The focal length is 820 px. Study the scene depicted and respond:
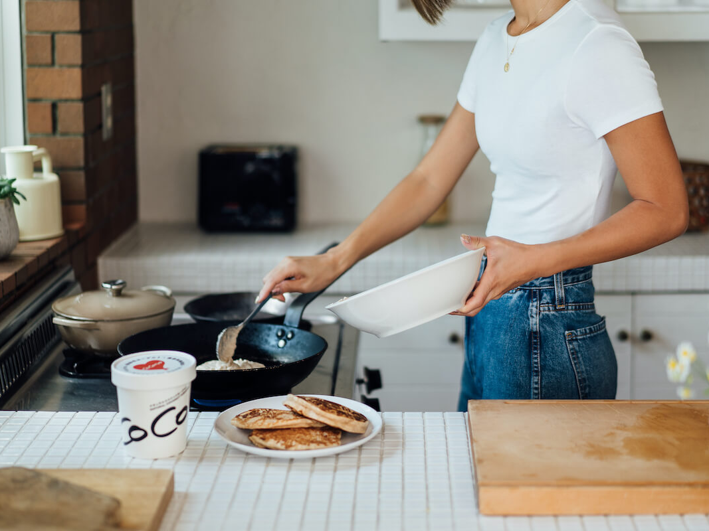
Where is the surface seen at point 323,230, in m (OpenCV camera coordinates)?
(-0.10, -0.11, 2.58)

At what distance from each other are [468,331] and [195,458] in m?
0.65

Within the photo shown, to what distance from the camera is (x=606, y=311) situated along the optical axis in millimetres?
2214

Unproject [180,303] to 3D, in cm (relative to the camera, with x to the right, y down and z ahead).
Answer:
(-47, 10, 223)

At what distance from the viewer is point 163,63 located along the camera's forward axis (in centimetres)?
262

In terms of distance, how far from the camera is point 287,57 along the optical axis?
2.61m

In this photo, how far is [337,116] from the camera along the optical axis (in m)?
2.65

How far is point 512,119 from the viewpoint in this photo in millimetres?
1331

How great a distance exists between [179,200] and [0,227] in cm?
116

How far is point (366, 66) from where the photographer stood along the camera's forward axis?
2617 millimetres

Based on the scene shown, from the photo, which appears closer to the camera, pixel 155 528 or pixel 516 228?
pixel 155 528

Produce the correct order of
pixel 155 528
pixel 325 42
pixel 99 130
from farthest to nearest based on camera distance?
pixel 325 42
pixel 99 130
pixel 155 528

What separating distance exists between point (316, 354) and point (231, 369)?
0.13 metres

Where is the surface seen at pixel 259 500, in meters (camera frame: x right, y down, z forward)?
(-0.11, 0.26, 0.92)

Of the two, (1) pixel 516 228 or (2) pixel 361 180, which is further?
(2) pixel 361 180

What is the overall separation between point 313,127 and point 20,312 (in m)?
1.37

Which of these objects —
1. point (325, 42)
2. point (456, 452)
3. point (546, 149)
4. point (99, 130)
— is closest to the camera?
point (456, 452)

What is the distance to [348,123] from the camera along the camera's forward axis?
8.70 feet

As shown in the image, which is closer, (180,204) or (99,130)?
(99,130)

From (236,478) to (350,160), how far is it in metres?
1.81

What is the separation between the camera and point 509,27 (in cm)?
144

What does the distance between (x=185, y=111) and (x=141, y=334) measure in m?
1.44

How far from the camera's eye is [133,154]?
8.59 feet
